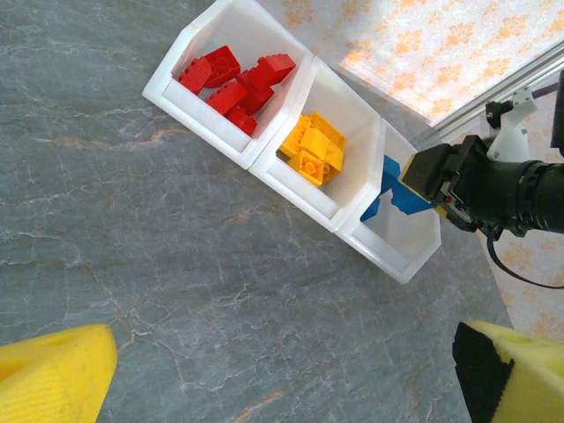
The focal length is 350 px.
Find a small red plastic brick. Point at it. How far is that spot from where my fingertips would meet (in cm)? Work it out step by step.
Where the fingertips would meet: at (282, 340), depth ≈ 9.4 cm
Small red plastic brick: at (232, 92), depth ≈ 37.5 cm
Forward = object depth - fingertip depth = 37.5 - 9.4 = 28.1 cm
Right of the fingertips ≈ -5.1 cm
Down from the fingertips ≈ -16.4 cm
Total distance = √(forward² + right² + down²) = √(28.1² + (-5.1)² + (-16.4)²) = 32.9 cm
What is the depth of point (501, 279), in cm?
67.1
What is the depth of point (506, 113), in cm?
33.6
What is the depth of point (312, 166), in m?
0.39
